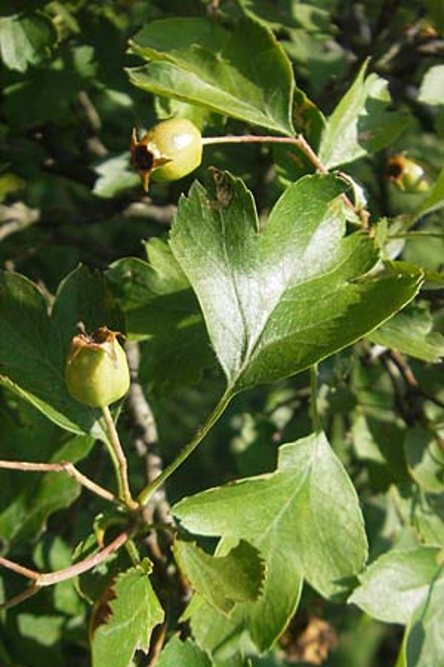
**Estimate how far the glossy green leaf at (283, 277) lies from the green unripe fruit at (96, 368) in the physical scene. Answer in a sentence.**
Measured point to point, the green unripe fruit at (96, 368) and the glossy green leaf at (283, 277) are 1.3 inches apart.

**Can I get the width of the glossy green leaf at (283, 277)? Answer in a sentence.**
To grasp the glossy green leaf at (283, 277), the gripper must open about 1.3 inches.

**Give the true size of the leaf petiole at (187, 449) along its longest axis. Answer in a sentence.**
In real life, the leaf petiole at (187, 449) is about 0.8 inches long.

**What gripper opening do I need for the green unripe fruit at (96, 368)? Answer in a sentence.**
The physical width of the green unripe fruit at (96, 368) comes out to 0.3 inches.

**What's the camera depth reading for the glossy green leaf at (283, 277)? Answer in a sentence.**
The glossy green leaf at (283, 277) has a depth from the camera of 9.4 inches.

